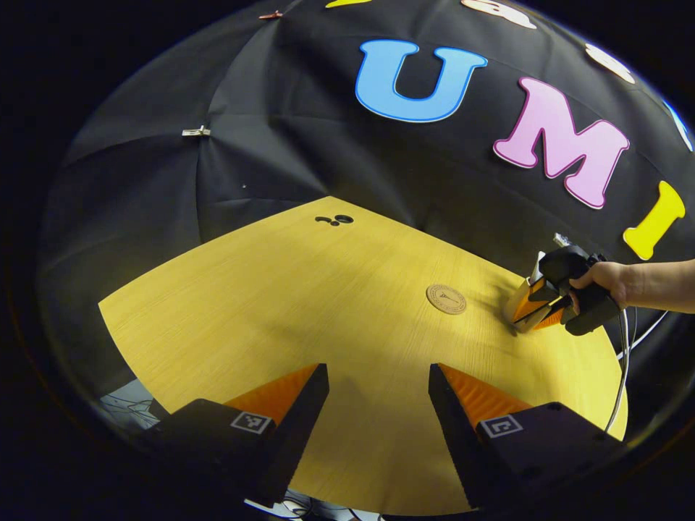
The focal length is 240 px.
Point (543,332) sits 14.0 inches from the camera.
Between point (363,214) and point (192,323), the lens is nearest to point (192,323).
A straight line from point (543,332) to point (384,147) would be 26.0 inches long.
The camera is separated from point (539,344) by 12.7 inches.
Seen from the camera, point (386,279) lies at a depth of 16.9 inches.
From the viewpoint of this photo, point (481,176) is 18.8 inches away.
By my estimate, point (384,147) is 21.8 inches from the camera.
The distance of point (539,344) from point (481,176) is about 18.7 inches.
